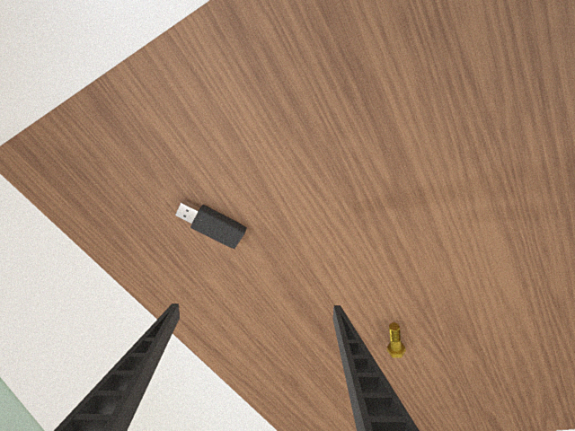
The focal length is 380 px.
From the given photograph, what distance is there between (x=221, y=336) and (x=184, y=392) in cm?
12.6

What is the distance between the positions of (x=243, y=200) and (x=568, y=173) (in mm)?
179

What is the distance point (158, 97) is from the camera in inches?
8.06

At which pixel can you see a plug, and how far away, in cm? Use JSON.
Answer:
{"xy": [212, 224], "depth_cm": 24.4}

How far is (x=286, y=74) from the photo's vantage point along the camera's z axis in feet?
0.615

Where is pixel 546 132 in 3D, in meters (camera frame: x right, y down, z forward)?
(0.127, -0.041, 0.186)

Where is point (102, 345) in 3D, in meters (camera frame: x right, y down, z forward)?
(-0.182, 0.128, 0.373)

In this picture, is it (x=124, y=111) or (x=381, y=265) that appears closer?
(x=124, y=111)

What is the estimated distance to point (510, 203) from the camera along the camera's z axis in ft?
0.697

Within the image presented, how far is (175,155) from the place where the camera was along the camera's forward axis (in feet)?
0.741

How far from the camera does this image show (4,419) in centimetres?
57.3

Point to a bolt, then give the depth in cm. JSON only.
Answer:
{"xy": [395, 342], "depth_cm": 28.7}

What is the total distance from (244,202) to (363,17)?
4.84 inches

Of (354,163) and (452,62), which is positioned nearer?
(452,62)

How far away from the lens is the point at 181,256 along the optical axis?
0.913 feet

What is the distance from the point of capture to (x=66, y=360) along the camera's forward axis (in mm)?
403

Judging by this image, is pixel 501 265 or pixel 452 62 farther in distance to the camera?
pixel 501 265

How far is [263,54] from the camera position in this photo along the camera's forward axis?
18.3 cm

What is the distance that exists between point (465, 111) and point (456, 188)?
0.146 feet
